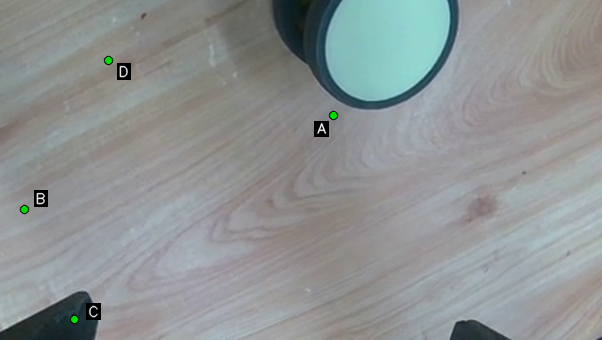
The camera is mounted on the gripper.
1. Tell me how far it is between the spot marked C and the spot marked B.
The actual distance between the spot marked C and the spot marked B is close to 12.2 centimetres.
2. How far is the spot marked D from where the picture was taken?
Looking through the camera, the spot marked D is about 24.4 centimetres away.
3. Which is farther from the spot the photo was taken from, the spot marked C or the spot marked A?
Of the two, the spot marked C and the spot marked A, the farther is the spot marked A.
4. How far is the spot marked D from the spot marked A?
The distance separating the spot marked D and the spot marked A is roughly 9.7 centimetres.
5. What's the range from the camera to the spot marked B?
The spot marked B appears at a camera distance of 24.9 centimetres.
